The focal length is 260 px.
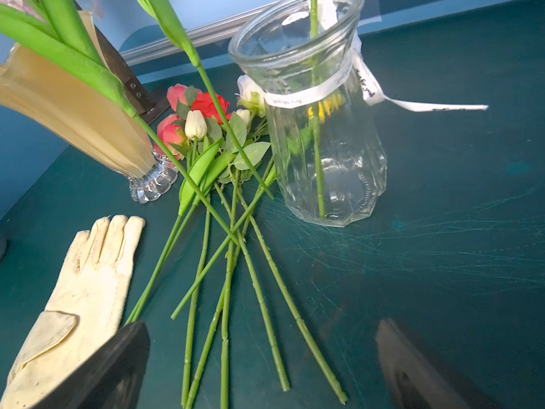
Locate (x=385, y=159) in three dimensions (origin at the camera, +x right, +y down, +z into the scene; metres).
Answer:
(0.127, -0.048, 0.301)

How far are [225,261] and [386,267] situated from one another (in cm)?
17.0

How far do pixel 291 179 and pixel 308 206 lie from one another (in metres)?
0.03

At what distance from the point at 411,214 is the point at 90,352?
14.57 inches

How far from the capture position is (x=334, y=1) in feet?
0.62

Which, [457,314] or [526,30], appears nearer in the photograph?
[457,314]

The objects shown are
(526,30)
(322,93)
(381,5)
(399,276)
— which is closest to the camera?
(322,93)

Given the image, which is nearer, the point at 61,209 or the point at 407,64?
the point at 407,64

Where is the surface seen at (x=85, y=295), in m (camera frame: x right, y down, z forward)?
(-0.249, 0.112, 0.336)

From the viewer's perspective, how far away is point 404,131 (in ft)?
1.08

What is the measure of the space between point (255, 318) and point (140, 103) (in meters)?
0.53

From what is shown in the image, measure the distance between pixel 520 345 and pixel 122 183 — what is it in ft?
1.80

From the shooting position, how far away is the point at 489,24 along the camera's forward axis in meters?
0.39

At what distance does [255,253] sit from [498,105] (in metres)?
0.32

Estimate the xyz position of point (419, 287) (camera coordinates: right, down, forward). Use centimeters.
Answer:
(12.2, 6.4, 22.9)

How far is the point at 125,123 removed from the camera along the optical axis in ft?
1.12

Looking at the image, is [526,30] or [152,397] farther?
[526,30]

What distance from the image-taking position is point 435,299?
0.22m

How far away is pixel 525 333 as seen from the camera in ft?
0.64

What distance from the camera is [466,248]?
0.771 feet

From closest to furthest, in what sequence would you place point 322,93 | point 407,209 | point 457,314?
point 322,93 → point 457,314 → point 407,209

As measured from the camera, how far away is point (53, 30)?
0.524ft

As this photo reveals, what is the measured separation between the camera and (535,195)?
0.793ft
